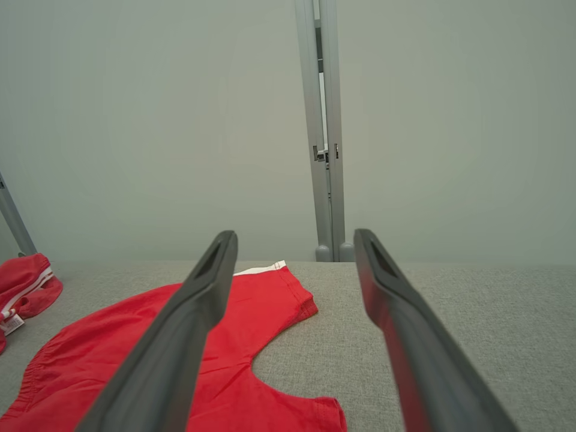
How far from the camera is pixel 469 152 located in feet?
1.846

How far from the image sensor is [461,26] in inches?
19.21

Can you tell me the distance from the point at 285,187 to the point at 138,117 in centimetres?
36.1

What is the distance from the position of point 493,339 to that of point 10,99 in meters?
1.022

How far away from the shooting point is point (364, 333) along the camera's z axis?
11.72 inches

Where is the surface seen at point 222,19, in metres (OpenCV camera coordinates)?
(-0.124, -0.375, 0.553)

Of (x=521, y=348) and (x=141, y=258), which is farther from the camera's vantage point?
(x=141, y=258)

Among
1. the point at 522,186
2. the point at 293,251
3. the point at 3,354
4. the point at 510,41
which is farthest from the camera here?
the point at 293,251

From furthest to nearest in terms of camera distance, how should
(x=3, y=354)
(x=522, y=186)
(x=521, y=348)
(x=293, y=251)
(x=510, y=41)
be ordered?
(x=293, y=251), (x=522, y=186), (x=510, y=41), (x=3, y=354), (x=521, y=348)

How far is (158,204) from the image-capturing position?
28.70 inches

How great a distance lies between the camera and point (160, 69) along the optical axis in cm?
60.1

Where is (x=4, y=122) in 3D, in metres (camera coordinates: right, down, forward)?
(-0.702, -0.233, 0.695)

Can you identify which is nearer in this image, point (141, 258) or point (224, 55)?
point (224, 55)

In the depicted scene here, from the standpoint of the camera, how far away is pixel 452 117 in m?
0.549

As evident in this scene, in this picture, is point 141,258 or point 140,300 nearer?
point 140,300

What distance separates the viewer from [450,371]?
0.060 meters

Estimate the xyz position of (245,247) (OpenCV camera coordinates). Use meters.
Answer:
(-0.108, 0.080, 0.746)

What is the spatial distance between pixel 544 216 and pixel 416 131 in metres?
0.305

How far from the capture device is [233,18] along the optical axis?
55.0cm

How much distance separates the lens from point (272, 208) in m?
0.696

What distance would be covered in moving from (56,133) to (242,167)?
1.518ft

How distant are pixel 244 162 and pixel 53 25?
0.494 meters

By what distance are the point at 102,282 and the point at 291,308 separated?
30.6cm
